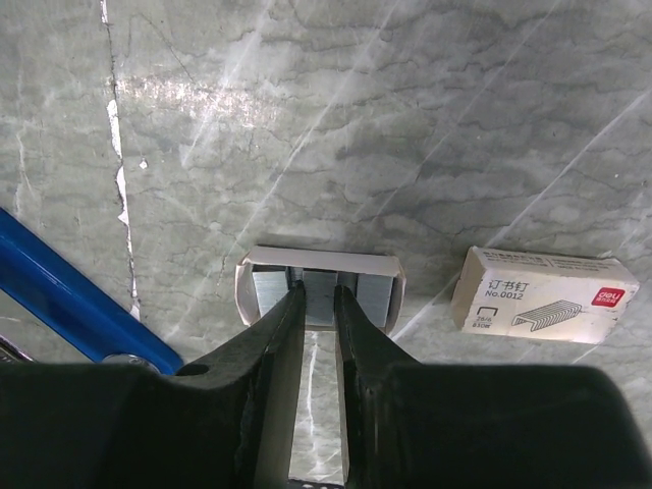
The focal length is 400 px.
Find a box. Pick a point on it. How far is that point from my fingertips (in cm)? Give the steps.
Where the fingertips would meet: pixel (318, 292), depth ≈ 14.9 cm
Box: pixel (510, 292), depth ≈ 13.7 cm
Ahead = object depth − fingertip depth = 13.7 − 14.9 = -1.2 cm
Right of the fingertips ≈ 6.6 cm
Down from the fingertips ≈ -0.1 cm
Distance = √(ahead² + right² + down²) = √((-1.2)² + 6.6² + (-0.1)²) = 6.7 cm
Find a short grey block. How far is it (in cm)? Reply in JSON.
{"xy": [374, 287], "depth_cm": 14.6}
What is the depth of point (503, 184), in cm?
13.3
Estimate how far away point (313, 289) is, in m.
0.148
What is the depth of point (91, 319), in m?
0.165
